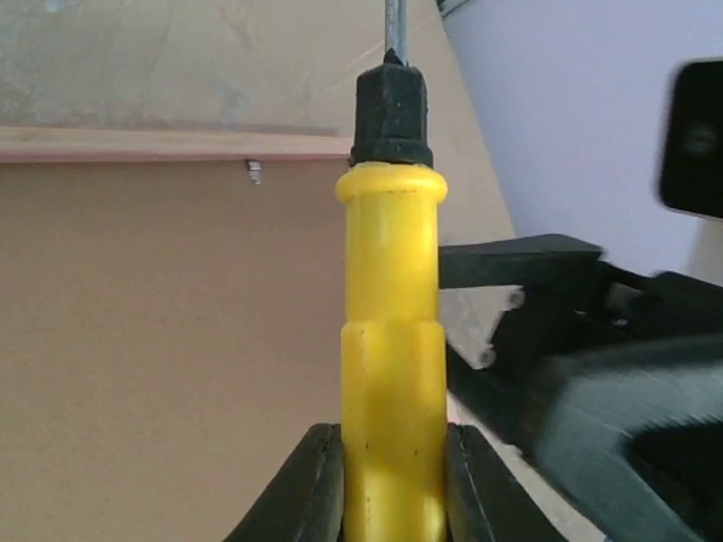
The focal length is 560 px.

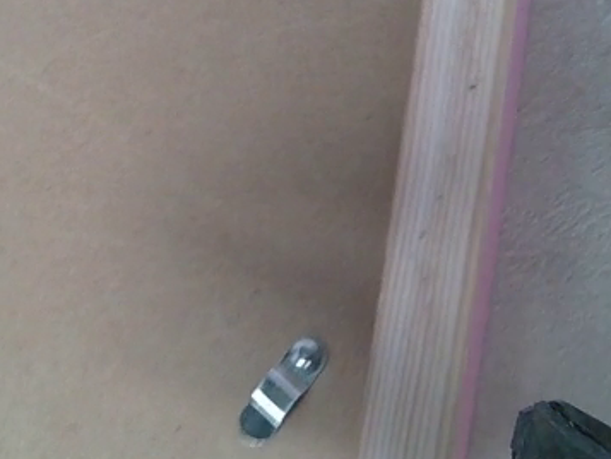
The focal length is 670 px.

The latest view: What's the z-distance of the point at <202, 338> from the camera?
144 mm
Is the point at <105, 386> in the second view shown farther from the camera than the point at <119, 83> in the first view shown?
nope
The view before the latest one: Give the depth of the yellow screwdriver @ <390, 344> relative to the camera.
85 mm
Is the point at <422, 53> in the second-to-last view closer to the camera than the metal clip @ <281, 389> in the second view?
nope
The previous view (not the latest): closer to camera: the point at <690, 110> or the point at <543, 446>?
the point at <543, 446>
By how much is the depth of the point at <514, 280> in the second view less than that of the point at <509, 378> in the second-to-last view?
39 mm
